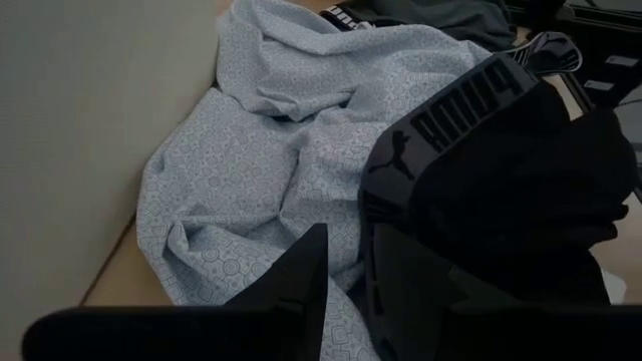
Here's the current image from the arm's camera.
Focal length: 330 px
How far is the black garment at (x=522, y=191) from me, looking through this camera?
Around 0.164 m.

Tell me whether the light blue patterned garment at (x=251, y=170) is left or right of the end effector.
Left.

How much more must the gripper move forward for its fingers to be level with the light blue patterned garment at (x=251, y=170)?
Around 0.125 m.

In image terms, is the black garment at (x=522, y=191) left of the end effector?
No.

